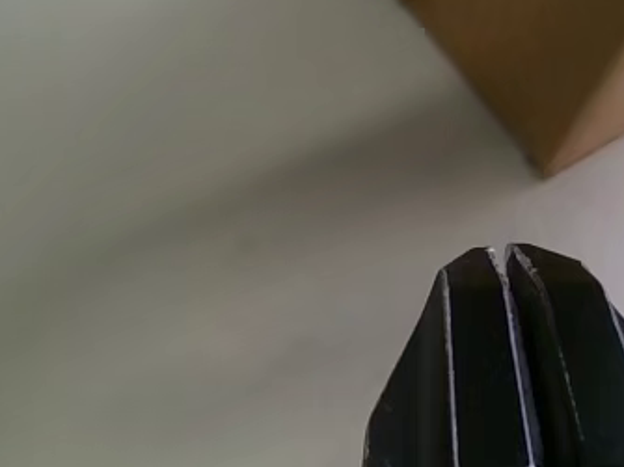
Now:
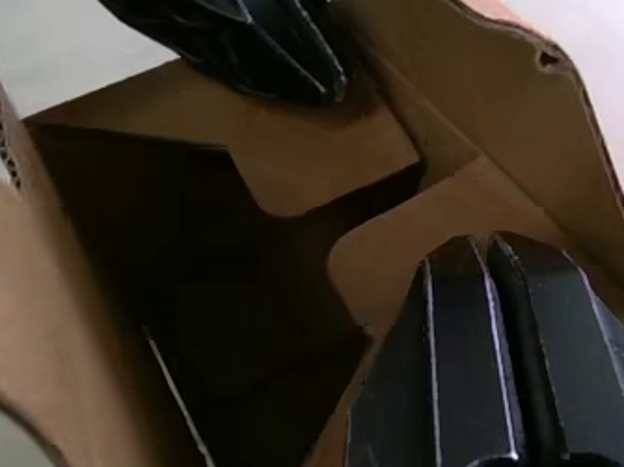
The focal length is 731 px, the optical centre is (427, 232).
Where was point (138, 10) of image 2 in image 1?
out of view
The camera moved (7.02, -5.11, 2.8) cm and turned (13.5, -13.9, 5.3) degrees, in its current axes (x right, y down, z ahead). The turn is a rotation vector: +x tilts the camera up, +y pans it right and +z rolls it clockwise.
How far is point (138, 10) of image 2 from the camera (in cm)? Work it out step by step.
In image 1: out of view, so can't triangulate
Depth by eye: about 13.3 cm
